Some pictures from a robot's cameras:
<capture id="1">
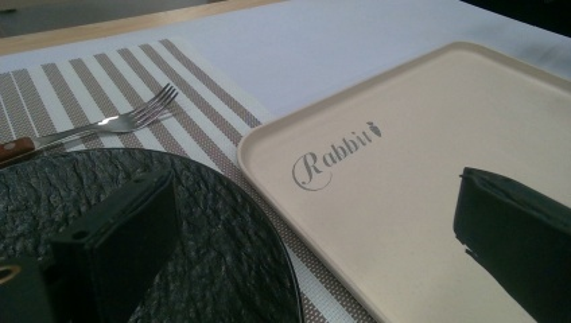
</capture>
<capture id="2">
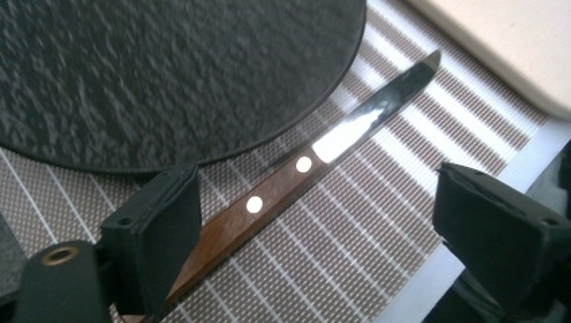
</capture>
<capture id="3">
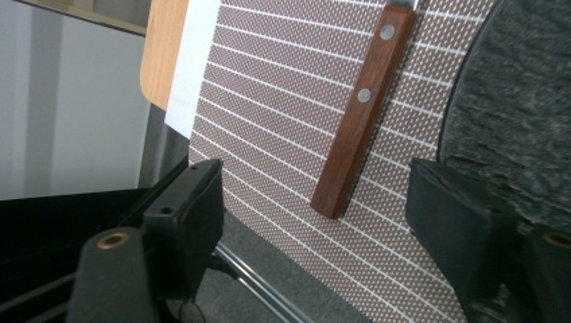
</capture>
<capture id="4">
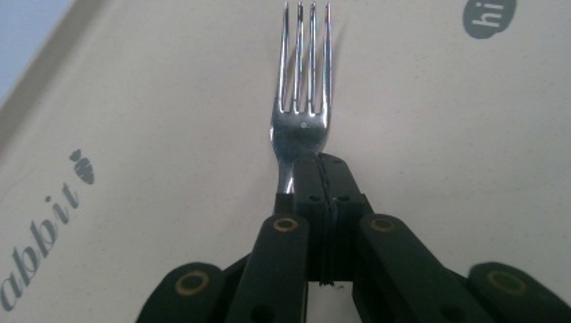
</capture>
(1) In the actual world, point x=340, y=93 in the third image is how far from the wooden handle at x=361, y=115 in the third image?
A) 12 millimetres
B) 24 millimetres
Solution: B) 24 millimetres
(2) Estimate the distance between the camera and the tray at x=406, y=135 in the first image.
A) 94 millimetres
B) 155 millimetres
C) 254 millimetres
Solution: C) 254 millimetres
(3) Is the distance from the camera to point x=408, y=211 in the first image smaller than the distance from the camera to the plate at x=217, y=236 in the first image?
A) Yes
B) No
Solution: B) No
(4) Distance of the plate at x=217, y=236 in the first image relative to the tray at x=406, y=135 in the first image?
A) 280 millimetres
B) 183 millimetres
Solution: B) 183 millimetres
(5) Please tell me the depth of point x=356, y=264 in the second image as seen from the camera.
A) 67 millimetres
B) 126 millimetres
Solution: B) 126 millimetres
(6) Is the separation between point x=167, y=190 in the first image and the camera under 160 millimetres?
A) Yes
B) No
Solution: A) Yes
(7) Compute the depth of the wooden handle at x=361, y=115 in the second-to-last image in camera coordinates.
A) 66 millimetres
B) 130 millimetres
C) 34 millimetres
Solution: B) 130 millimetres
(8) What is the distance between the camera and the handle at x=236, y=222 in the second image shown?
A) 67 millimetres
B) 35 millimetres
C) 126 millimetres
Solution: C) 126 millimetres
